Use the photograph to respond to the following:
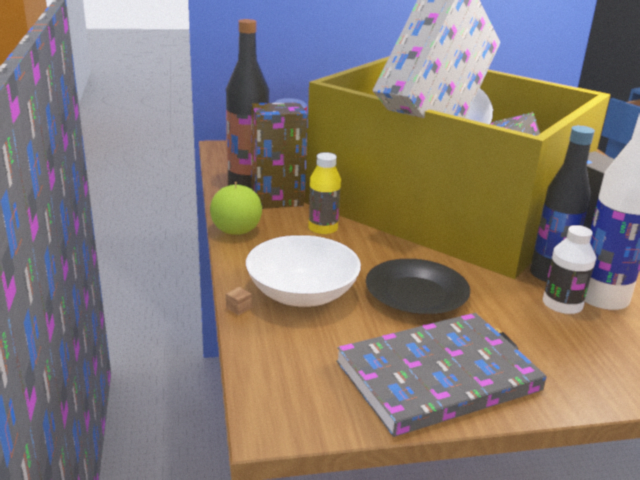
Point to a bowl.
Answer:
(303, 269)

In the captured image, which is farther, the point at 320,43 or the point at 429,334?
the point at 320,43

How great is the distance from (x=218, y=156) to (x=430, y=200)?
0.523 metres

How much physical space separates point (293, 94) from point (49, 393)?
2.720 ft

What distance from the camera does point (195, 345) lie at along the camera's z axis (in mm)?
1892

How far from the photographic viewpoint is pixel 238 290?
3.144 ft

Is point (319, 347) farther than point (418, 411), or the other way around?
point (319, 347)

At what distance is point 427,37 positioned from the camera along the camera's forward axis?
1.040 meters

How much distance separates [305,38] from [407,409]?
3.158 feet

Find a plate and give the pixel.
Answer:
(418, 286)

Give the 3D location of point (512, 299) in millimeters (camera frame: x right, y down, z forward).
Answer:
(276, 85, 1015)

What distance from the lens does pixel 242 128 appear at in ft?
4.030

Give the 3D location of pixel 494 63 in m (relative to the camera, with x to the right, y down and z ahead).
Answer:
(0.396, -0.400, 1.607)

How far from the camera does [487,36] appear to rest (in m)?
1.138

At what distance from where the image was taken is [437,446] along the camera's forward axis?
761 millimetres

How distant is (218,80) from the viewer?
4.956 ft

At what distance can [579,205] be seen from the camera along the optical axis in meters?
0.999

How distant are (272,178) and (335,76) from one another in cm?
20.3

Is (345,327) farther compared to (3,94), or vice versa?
(345,327)
